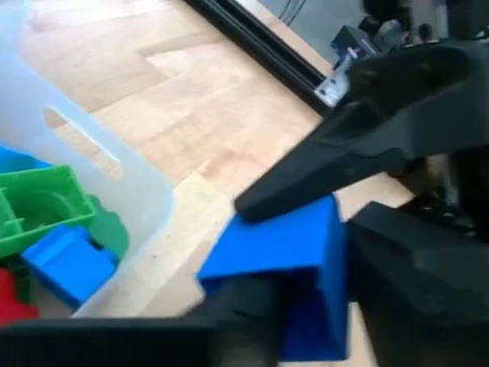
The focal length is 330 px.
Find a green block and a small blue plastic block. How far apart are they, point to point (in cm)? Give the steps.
Green block: pixel (14, 204), depth ≈ 15.6 cm
Small blue plastic block: pixel (73, 268), depth ≈ 14.6 cm
Gap in the image plane ≈ 4.5 cm
Depth gap = 15.6 - 14.6 = 1.0 cm
Distance = √(gap in the image plane² + depth gap²) = √(4.5² + 1.0²) = 4.6 cm
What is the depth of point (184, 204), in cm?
27.1
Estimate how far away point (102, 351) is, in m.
0.04
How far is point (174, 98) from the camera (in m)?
0.34
